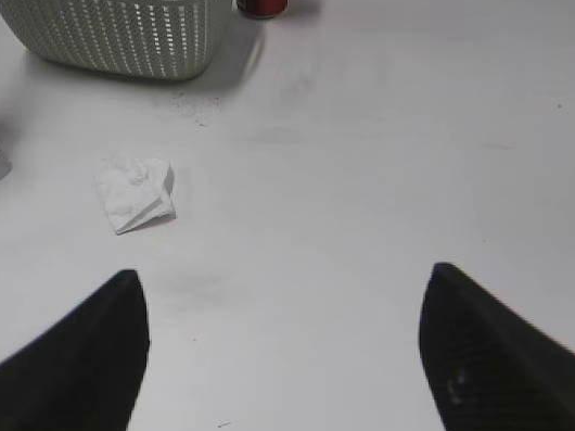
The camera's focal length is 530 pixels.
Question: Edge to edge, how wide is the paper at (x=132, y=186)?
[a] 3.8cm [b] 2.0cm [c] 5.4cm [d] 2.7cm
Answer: c

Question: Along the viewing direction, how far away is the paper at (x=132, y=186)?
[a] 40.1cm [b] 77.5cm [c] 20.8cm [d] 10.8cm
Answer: a

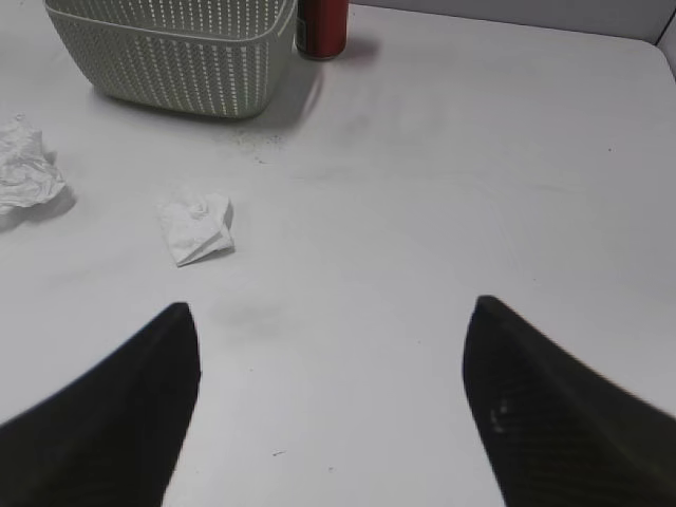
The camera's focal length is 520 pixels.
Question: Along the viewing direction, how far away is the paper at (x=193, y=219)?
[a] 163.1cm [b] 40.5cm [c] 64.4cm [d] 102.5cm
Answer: b

